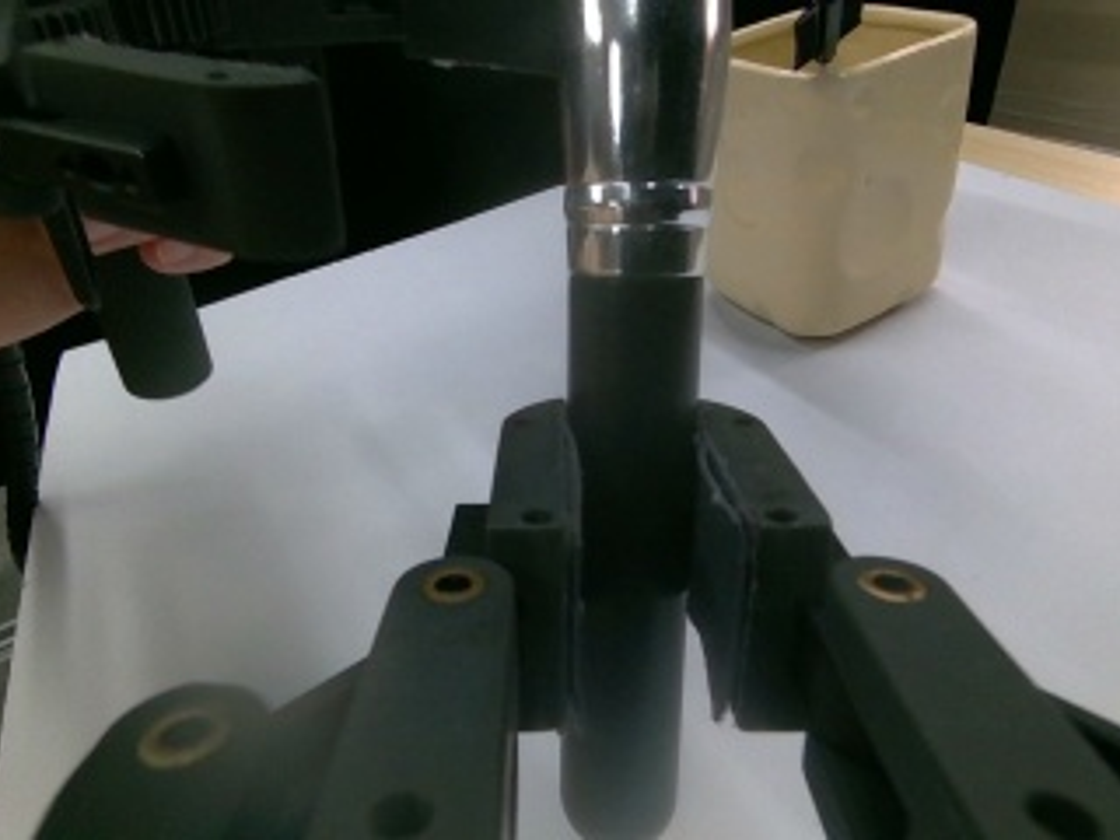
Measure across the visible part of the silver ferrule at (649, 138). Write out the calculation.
Real size ≈ 1.5 cm
Endpoints: (568, 138), (715, 138)
Size in pixels = 715 − 568 = 147 px
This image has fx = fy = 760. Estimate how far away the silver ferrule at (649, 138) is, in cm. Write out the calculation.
Distance = focal length × real size ÷ size in pixels = 760 × 1.5 ÷ 147 = 7.8 cm
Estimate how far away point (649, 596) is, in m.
0.085
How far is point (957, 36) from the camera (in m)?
0.257
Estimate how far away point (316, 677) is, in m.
0.225
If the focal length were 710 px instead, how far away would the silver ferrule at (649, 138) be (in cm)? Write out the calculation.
Distance = focal length × real size ÷ size in pixels = 710 × 1.5 ÷ 147 = 7.2 cm
